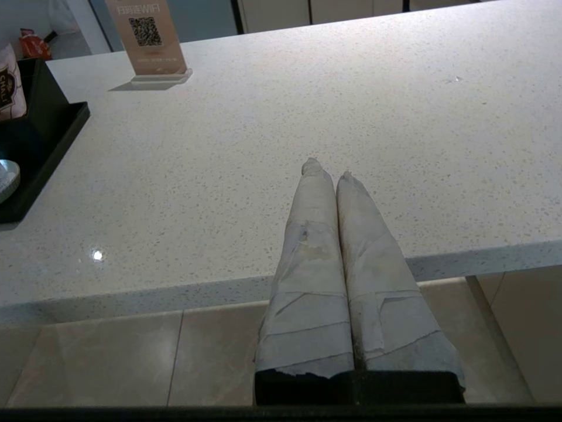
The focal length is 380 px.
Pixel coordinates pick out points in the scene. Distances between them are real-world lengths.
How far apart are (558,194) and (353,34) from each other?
481 millimetres

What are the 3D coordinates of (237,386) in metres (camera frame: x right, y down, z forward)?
(-0.129, 0.530, 1.145)

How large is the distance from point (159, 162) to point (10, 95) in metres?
0.20

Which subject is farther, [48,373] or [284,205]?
[48,373]

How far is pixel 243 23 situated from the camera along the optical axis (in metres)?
1.85

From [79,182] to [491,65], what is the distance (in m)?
0.59

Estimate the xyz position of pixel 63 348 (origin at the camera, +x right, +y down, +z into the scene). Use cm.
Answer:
(-73.5, 46.5, 130.8)

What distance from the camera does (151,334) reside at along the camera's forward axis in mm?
1303

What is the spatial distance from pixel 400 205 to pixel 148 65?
1.658ft

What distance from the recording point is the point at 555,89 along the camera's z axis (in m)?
0.48

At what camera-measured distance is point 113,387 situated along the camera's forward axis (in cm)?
119.1

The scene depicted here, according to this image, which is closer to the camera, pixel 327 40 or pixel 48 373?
pixel 327 40

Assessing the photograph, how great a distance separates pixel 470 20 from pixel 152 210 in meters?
0.65

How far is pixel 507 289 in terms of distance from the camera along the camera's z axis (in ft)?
3.22

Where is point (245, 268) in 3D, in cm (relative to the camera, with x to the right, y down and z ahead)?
(-3.2, 5.2, 34.2)

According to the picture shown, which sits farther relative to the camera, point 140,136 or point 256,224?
point 140,136

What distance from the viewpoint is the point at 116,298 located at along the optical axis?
34.7 centimetres

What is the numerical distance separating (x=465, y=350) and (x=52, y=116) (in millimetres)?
1163

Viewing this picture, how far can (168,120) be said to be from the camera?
55.4 cm

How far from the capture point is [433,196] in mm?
373

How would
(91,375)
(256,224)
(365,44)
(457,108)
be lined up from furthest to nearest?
(91,375) → (365,44) → (457,108) → (256,224)

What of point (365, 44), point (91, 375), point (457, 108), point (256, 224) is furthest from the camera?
point (91, 375)

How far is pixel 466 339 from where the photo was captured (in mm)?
1113
